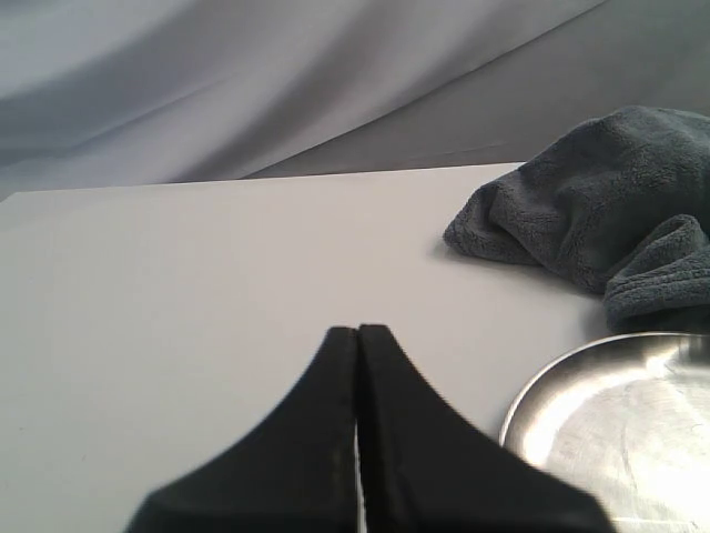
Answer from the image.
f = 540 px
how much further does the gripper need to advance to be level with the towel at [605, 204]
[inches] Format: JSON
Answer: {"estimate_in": 12.1}
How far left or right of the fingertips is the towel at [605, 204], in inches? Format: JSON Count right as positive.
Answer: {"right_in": 7.6}
